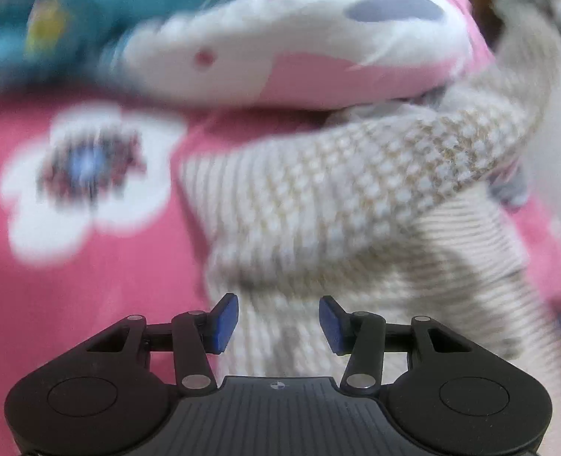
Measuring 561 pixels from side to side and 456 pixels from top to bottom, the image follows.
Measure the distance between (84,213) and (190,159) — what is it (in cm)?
12.3

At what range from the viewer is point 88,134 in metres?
0.272

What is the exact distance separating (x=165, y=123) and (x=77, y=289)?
0.236m

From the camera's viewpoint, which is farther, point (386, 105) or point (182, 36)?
point (386, 105)

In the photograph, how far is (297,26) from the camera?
0.222m

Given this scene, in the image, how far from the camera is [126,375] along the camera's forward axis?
0.186 ft

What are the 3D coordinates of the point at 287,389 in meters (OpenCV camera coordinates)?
(0.002, 0.039, 0.058)

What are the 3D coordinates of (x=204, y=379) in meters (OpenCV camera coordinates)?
(-0.019, 0.038, 0.061)

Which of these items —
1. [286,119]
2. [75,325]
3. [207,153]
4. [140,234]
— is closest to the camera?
[75,325]

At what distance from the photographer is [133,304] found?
182mm

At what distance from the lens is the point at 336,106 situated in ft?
1.149

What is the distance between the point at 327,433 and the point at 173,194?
0.251 m

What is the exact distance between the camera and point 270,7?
0.690 ft

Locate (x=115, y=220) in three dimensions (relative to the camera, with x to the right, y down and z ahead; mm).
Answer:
(-149, -8, 220)

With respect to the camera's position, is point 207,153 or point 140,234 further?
point 207,153

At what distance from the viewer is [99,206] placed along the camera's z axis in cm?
22.1

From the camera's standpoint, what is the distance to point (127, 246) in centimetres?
20.9

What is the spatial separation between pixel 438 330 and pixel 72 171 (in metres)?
0.336

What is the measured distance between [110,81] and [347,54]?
1.013 feet

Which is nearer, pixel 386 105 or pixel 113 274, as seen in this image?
pixel 113 274

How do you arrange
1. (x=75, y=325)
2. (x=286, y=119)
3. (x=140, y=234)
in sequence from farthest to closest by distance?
(x=286, y=119) → (x=140, y=234) → (x=75, y=325)

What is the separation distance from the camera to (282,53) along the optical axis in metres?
0.250

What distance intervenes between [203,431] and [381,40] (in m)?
0.359
